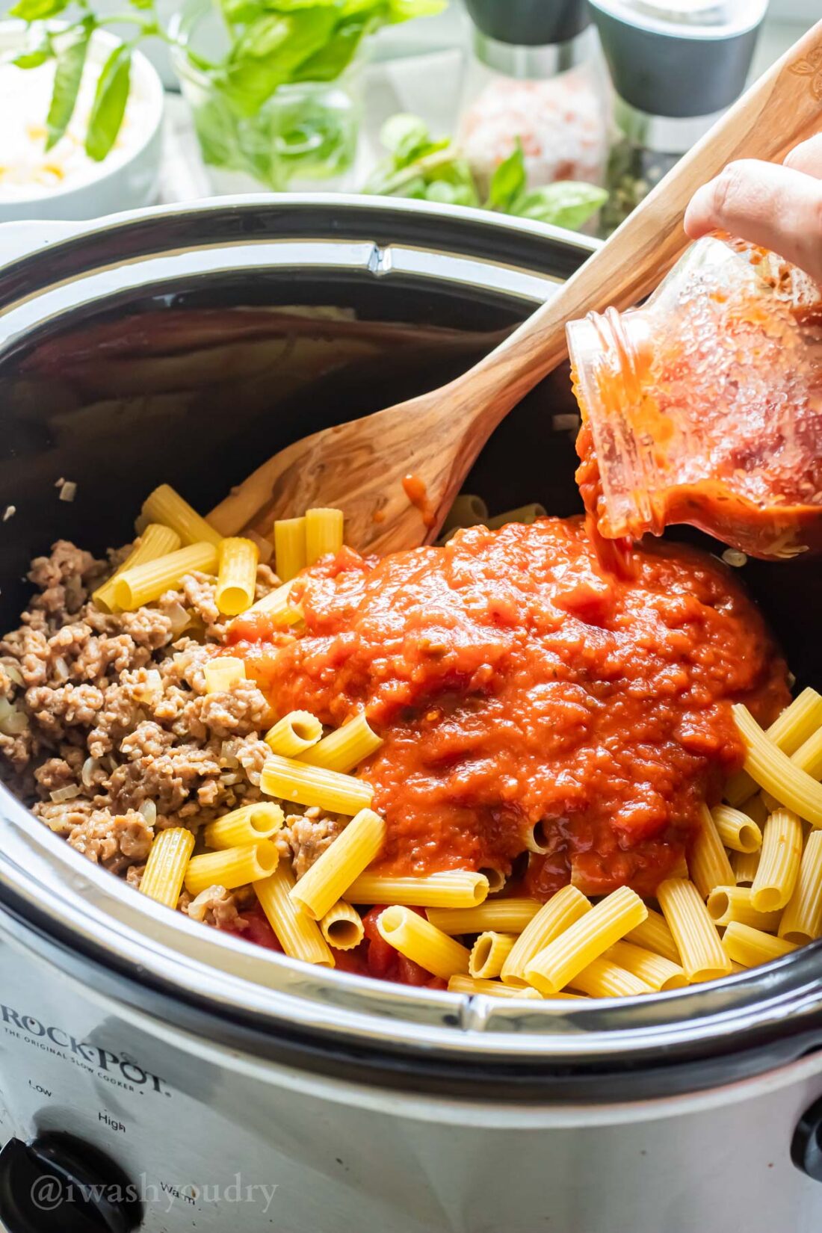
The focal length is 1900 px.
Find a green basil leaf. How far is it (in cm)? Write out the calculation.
Position in the image: (66, 81)
Edges: (49, 149), (87, 17)
Span in the image = sqrt((87 - 49)^2 + (149 - 17)^2) = 137 px
Real span ≈ 5.5 cm
Distance from the camera = focal length * real span / span in the image = 1900 * 5.5 / 137 = 76.3 cm
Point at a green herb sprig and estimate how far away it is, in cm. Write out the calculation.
Position in the image: (459, 181)
Edges: (382, 159), (594, 211)
Span in the image = sqrt((594 - 382)^2 + (211 - 159)^2) = 218 px
Real span ≈ 9.5 cm
Distance from the camera = focal length * real span / span in the image = 1900 * 9.5 / 218 = 82.8 cm
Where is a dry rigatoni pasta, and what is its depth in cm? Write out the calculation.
Position in the image: (421, 889)
Edges: (347, 891), (487, 889)
Span in the image = sqrt((487 - 347)^2 + (891 - 889)^2) = 140 px
Real span ≈ 4.3 cm
Distance from the camera = focal length * real span / span in the image = 1900 * 4.3 / 140 = 58.4 cm
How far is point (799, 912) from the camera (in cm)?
58.1
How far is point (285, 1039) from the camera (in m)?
0.475
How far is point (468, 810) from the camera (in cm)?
60.5
